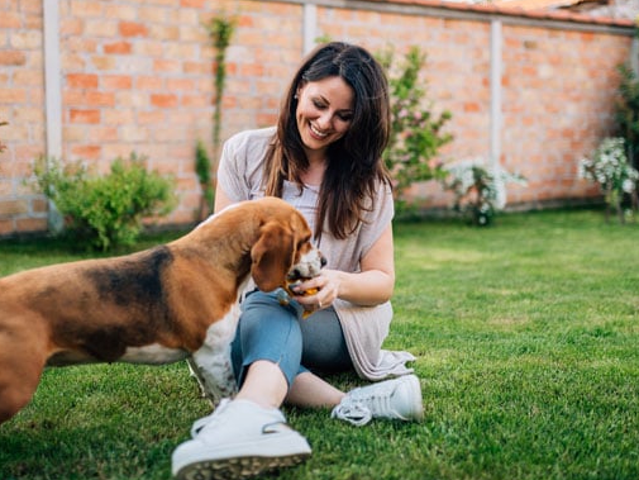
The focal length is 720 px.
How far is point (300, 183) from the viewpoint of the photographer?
11.4 feet

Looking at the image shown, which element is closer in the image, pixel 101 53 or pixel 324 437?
pixel 324 437

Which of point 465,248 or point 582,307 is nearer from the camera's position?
point 582,307

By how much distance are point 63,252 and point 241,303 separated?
16.2 ft

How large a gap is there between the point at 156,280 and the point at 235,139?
1.20 m

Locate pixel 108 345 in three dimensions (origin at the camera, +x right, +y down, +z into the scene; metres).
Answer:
(-0.76, 0.38, 2.53)

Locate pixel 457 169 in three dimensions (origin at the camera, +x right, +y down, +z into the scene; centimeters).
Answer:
(204, -105, 1077)

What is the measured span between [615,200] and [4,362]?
396 inches

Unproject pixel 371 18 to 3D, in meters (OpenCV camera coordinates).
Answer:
(0.77, -3.29, 10.72)

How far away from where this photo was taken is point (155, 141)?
29.7 ft

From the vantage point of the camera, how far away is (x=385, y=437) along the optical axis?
2.81 meters

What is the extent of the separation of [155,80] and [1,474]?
7204mm

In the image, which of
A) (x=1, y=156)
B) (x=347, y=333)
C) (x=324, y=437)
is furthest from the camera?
(x=1, y=156)

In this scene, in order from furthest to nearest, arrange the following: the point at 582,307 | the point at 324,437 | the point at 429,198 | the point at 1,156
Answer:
the point at 429,198, the point at 1,156, the point at 582,307, the point at 324,437

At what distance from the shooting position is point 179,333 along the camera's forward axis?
2.62 m

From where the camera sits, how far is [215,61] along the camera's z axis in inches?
371

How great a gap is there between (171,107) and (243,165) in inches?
233

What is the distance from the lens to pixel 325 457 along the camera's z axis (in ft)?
8.47

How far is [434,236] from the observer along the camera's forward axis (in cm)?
966

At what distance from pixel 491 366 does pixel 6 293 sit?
250 cm

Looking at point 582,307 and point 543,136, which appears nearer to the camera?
point 582,307

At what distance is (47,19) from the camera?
8.25 m

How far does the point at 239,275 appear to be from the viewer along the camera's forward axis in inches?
111
